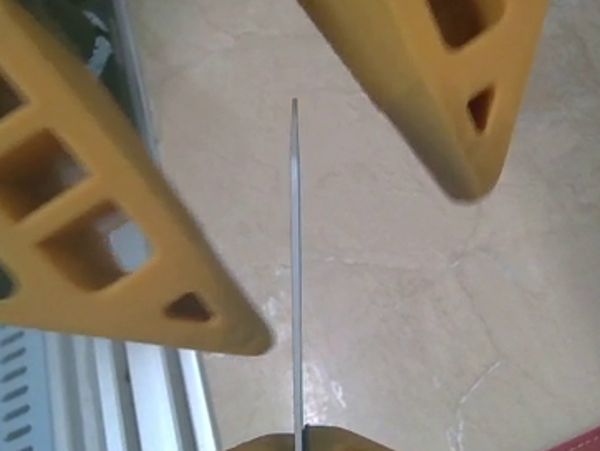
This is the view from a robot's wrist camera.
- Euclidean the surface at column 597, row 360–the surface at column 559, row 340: 0.6 inches.
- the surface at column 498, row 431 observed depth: 9.6 inches.
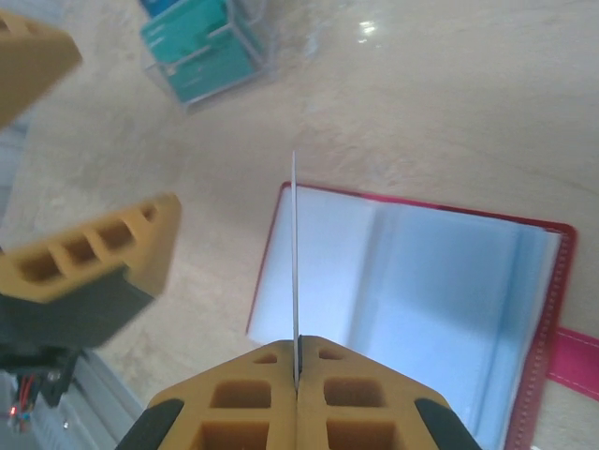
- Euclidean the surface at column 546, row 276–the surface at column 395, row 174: 3.4 inches.
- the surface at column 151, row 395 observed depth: 11.8 inches.
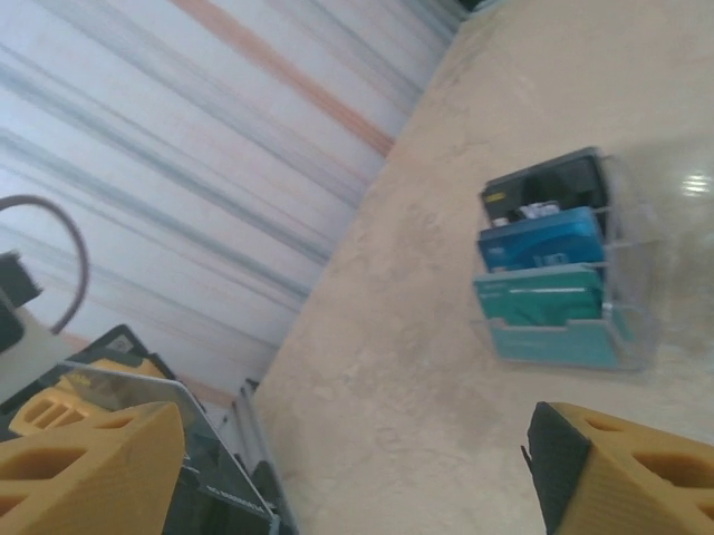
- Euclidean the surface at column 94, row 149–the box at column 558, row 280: 24.7 inches.
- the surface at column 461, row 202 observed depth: 18.9 inches.
